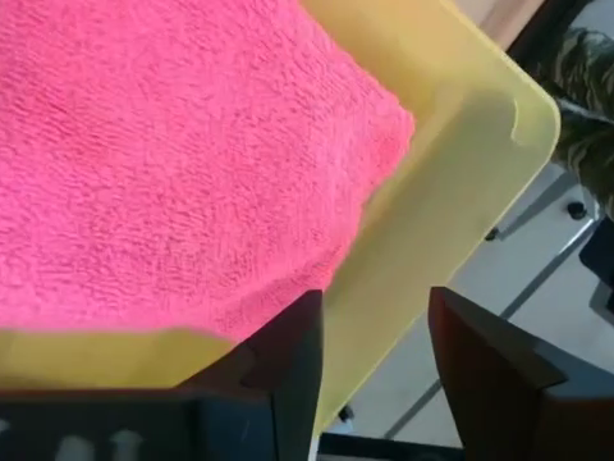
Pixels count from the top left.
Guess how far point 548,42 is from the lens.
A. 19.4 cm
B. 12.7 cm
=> A
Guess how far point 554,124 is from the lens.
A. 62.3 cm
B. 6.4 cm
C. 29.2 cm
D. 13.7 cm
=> D
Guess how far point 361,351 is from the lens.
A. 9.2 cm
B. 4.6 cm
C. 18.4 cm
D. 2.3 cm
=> C
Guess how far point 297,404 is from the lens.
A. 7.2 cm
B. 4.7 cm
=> A
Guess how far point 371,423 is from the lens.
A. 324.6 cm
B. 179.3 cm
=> B
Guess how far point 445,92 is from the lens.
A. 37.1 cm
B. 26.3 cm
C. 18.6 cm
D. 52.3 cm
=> C
